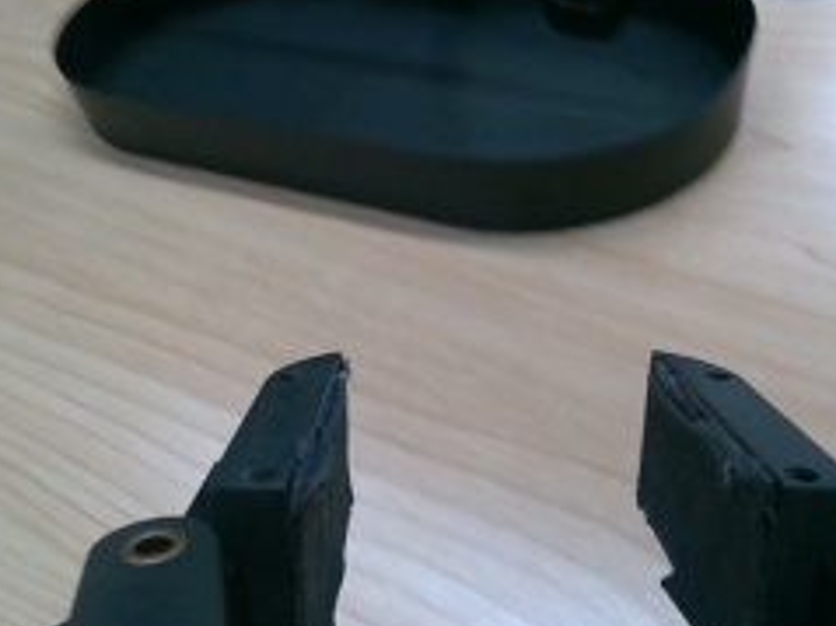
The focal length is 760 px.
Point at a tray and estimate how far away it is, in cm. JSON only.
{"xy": [271, 57], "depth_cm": 34.9}
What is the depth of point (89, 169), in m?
0.313
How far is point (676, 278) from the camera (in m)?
0.229
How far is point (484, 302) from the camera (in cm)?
23.3
